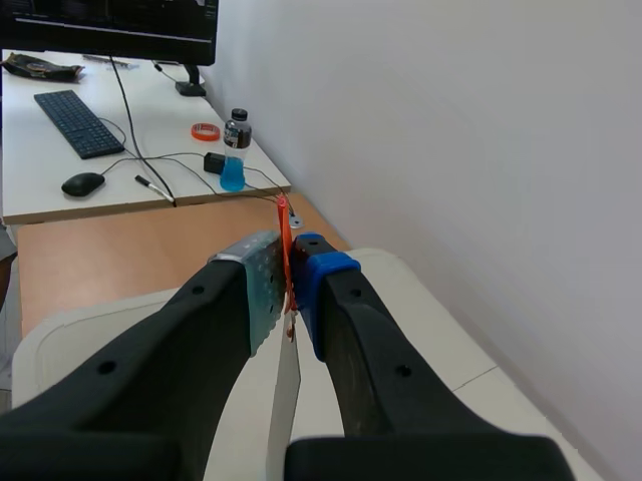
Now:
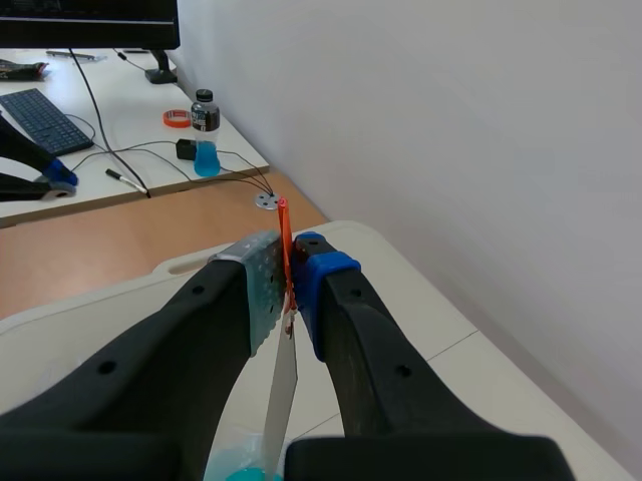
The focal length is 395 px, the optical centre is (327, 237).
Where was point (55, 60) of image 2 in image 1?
[90, 64]
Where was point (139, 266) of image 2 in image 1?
[164, 273]
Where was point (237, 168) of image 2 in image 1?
[260, 186]
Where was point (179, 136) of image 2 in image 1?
[207, 150]
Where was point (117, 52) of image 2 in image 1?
[154, 63]
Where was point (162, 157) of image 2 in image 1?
[189, 169]
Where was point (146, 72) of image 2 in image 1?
[177, 84]
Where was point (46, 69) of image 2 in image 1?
[82, 72]
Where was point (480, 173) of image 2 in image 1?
[505, 216]
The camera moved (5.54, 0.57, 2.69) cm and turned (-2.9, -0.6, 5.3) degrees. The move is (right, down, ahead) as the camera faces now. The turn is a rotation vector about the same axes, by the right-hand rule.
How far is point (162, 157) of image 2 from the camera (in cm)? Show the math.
In image 1: (189, 169)
Lens distortion: small
Corrected for the turn = (189, 169) rotated by (2.9, 0.6, -5.3) degrees = (186, 162)
Parallax in x = 186 - 162 = 24 px
Pixels from centre = 186 - 327 = -141 px
Depth = (focal length * move right - pixels from centre * move ahead) / parallax = (395 * 5.54 - (-141) * 2.69) / 24 = (2188.3 - (-379.29)) / 24 = 2567.59 / 24 = 107.0 cm
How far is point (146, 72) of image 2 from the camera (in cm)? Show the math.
In image 1: (177, 84)
Lens distortion: small
Corrected for the turn = (177, 84) rotated by (2.9, 0.6, -5.3) degrees = (164, 76)
Parallax in x = 164 - 146 = 18 px
Pixels from centre = 164 - 327 = -163 px
Depth = (focal length * move right - pixels from centre * move ahead) / parallax = (395 * 5.54 - (-163) * 2.69) / 18 = (2188.3 - (-438.47)) / 18 = 2626.77 / 18 = 145.9 cm
